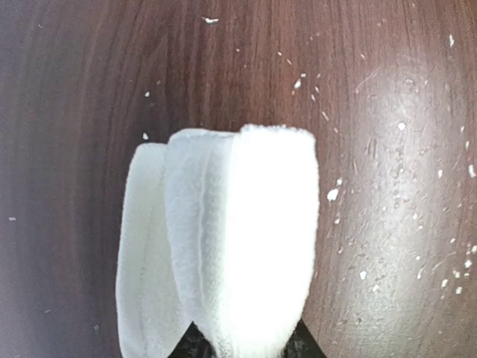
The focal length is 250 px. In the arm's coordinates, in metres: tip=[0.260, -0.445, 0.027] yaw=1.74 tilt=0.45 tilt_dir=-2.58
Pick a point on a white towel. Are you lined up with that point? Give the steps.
White towel: at (241, 197)
Going straight down, the gripper lands at: (247, 316)
Offset right in the picture ≈ 0.000 m
Offset up in the picture ≈ 0.050 m
Picture right, in the arm's axes = (cos(yaw), sin(yaw)) = (cos(1.74), sin(1.74)) = (-0.168, 0.986)
Picture up, in the arm's axes = (-sin(yaw), cos(yaw)) = (-0.986, -0.168)
Move = offset right * picture right + offset up * picture up = 0.000 * (-0.168, 0.986) + 0.050 * (-0.986, -0.168) = (-0.049, -0.008) m
Target = tip + move = (0.260, -0.445) + (-0.049, -0.008) = (0.211, -0.453) m
Distance to move = sqrt((-0.049)^2 + (-0.008)^2) = 0.050 m
Lined up (within 0.02 m)? 0.050 >= 0.02, so no
